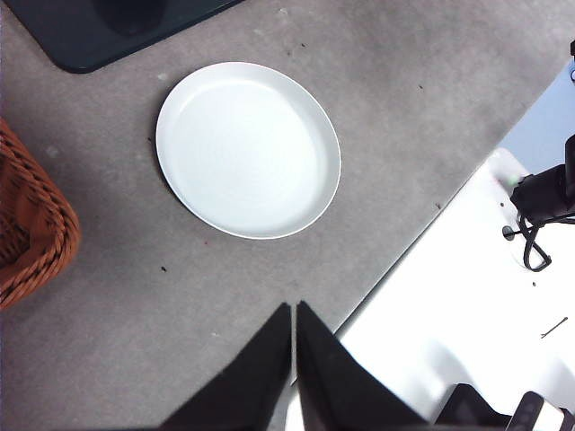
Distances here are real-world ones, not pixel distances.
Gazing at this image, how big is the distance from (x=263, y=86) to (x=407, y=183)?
200 millimetres

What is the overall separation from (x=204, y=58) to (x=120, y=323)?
274mm

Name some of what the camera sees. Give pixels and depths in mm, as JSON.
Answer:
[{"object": "plate", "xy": [175, 180], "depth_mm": 375}]

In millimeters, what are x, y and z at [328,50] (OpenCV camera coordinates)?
(41, -200, 495)

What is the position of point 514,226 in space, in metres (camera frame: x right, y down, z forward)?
(0.281, 0.014, 0.525)

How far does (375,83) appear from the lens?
50.8 cm

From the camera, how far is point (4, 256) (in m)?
0.314

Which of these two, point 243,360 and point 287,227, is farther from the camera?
point 287,227

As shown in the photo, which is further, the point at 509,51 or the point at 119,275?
the point at 509,51

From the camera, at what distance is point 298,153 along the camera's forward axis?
43.6 cm

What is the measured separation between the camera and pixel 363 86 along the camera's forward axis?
499mm

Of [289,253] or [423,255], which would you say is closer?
[289,253]

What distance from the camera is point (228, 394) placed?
0.247ft

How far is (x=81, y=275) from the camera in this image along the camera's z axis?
0.333 meters

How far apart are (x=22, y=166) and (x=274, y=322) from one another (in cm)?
25.8

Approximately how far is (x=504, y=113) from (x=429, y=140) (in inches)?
5.94

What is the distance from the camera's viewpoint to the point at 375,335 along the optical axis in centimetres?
41.3

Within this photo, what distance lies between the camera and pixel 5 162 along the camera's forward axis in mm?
283
